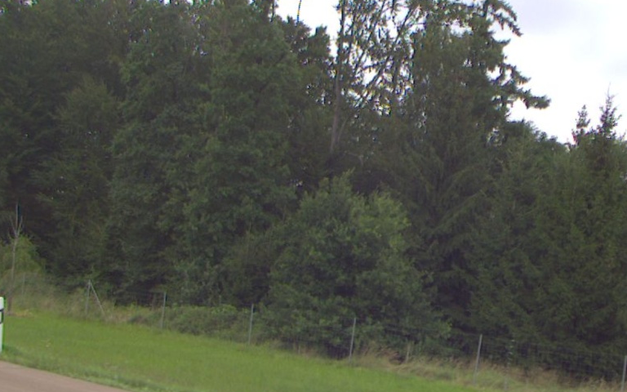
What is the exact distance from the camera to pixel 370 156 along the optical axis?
5084 cm

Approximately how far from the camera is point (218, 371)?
72.5 ft

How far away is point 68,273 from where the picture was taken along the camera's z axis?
61.5 m

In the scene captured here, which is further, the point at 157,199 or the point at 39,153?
the point at 39,153

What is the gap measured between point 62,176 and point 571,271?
43574 mm

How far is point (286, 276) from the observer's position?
39.8 m

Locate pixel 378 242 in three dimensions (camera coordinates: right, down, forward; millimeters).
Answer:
(3112, 2073, 37963)

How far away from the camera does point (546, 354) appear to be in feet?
116

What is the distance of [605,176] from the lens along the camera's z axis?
36.9 meters

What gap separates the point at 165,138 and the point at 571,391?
34.2 meters

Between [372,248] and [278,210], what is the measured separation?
38.4ft

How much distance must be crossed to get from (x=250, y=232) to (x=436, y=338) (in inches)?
526

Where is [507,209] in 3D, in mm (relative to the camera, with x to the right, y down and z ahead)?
(9934, 629, 40824)

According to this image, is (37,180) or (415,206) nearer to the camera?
(415,206)

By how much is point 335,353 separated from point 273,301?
8.76 meters

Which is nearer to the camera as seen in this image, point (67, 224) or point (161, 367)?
point (161, 367)

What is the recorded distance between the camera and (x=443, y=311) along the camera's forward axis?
39683mm

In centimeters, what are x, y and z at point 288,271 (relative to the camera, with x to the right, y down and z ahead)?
(-116, 352, 3914)

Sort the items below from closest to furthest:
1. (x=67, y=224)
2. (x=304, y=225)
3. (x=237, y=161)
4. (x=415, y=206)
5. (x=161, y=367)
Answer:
(x=161, y=367) → (x=304, y=225) → (x=415, y=206) → (x=237, y=161) → (x=67, y=224)

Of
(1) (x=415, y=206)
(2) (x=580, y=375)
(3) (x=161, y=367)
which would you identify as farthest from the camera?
(1) (x=415, y=206)

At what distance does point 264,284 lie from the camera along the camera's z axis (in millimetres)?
44822

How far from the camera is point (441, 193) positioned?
45007 mm

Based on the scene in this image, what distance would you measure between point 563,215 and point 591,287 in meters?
3.73
